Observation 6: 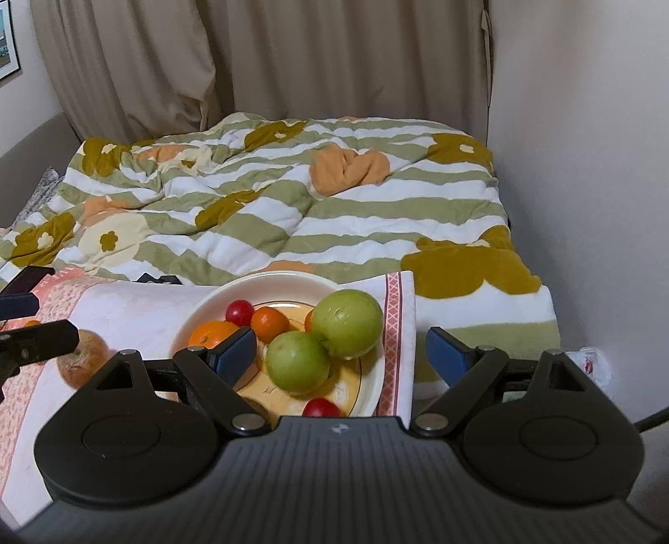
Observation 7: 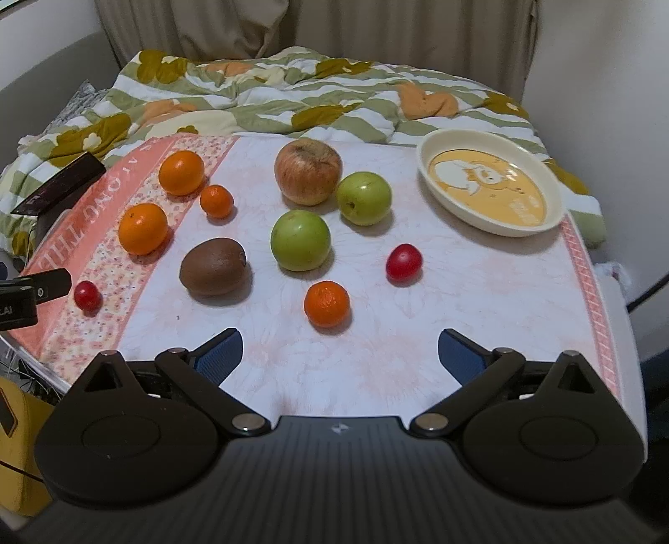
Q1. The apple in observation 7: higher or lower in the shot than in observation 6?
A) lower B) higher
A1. B)

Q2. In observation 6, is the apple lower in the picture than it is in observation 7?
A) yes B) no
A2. A)

